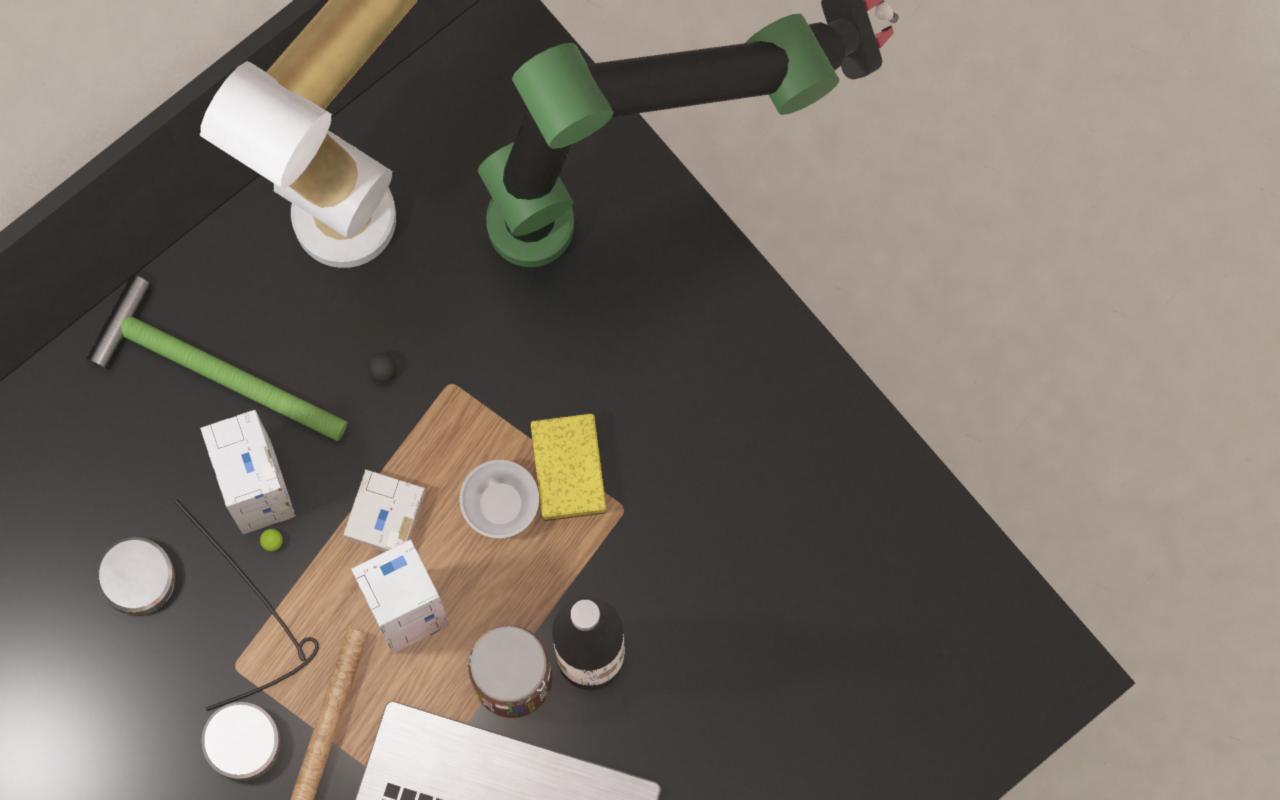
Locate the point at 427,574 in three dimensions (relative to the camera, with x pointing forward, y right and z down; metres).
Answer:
(4.177, -0.228, 0.187)

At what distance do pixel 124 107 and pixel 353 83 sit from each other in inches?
29.18

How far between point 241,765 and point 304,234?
0.609 m

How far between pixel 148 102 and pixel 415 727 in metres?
1.353

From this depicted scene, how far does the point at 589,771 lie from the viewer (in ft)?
14.167

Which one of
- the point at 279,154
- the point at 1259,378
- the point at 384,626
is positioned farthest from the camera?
the point at 1259,378

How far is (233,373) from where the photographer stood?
4.404 m

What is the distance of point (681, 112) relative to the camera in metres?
5.345

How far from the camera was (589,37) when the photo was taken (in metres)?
5.369

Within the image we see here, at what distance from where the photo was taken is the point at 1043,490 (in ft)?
17.152

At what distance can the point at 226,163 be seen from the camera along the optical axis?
4.614m

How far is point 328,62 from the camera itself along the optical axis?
392.7 centimetres

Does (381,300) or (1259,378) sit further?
(1259,378)

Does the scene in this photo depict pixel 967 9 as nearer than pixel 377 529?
No

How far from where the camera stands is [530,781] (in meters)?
4.316

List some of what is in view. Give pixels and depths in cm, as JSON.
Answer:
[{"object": "bottle", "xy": [589, 642], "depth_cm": 413.0}, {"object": "bulb", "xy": [885, 13], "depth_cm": 438.5}]

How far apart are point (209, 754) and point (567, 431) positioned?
538mm

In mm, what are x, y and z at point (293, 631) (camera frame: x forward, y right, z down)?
(4366, -389, 260)
